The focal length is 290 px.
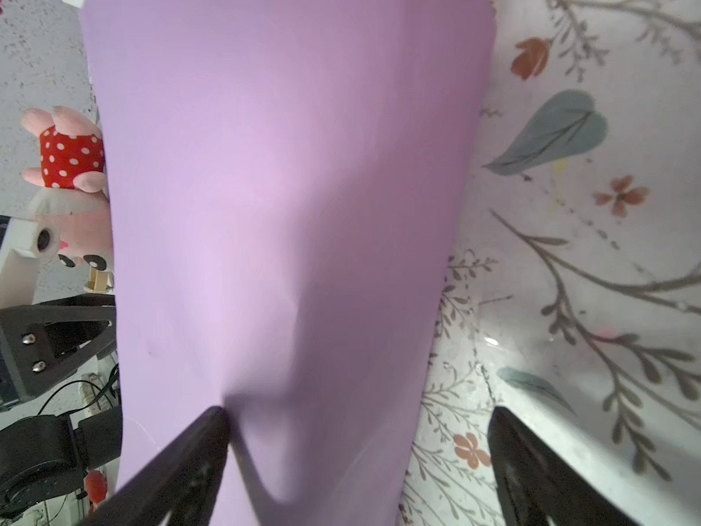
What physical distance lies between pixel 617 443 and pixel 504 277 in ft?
0.19

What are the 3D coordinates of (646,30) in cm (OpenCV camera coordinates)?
(8.0, -5.9, 7.6)

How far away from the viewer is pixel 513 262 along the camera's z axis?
0.10 metres

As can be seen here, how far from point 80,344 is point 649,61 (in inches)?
14.73

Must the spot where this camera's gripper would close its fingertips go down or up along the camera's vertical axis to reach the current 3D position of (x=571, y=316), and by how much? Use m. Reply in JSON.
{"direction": "up", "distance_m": 0.033}

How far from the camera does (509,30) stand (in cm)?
9.6

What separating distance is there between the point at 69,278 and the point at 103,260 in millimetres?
237

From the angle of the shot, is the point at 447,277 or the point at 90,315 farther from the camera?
the point at 90,315

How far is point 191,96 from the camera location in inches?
2.90

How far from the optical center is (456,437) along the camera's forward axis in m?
0.13

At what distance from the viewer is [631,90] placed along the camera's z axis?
0.260 feet

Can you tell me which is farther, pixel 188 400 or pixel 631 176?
pixel 188 400

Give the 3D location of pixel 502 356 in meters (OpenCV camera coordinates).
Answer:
(0.057, 0.033, 0.110)

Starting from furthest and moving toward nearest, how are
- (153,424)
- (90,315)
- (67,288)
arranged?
(67,288), (90,315), (153,424)

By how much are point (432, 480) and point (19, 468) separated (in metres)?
0.46

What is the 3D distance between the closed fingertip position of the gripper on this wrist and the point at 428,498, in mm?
76

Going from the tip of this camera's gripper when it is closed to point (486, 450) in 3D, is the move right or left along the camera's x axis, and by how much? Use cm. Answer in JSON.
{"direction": "right", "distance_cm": 5.1}

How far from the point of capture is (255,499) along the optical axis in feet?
0.32

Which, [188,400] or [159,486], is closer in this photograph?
[159,486]

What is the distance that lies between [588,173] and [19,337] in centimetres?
35.1

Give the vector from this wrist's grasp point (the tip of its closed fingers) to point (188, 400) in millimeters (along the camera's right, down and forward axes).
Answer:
(-67, 1, 22)

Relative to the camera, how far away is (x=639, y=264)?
8.2cm

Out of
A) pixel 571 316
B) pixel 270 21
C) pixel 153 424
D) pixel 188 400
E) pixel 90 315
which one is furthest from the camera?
pixel 90 315

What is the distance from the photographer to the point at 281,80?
64 millimetres

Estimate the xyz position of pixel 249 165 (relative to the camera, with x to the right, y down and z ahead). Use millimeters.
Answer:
(-23, -21, 68)

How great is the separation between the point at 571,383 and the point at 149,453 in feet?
0.65

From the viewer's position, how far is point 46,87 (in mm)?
492
